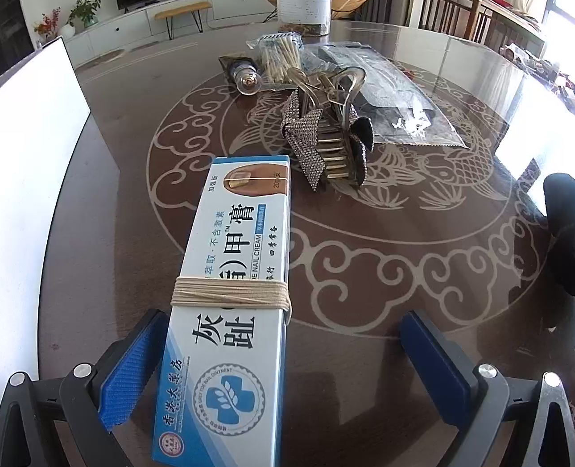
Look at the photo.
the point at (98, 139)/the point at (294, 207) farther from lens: the point at (98, 139)
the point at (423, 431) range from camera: 8.6 centimetres
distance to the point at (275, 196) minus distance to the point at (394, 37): -24.7 centimetres
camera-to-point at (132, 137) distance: 19.3 centimetres
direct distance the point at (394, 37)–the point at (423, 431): 53.2 centimetres
